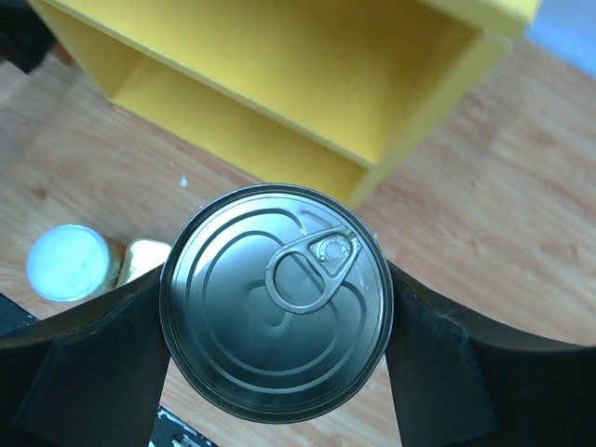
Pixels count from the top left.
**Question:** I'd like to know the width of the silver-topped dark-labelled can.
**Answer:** 7.3 cm.

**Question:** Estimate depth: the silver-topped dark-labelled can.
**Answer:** 10.7 cm.

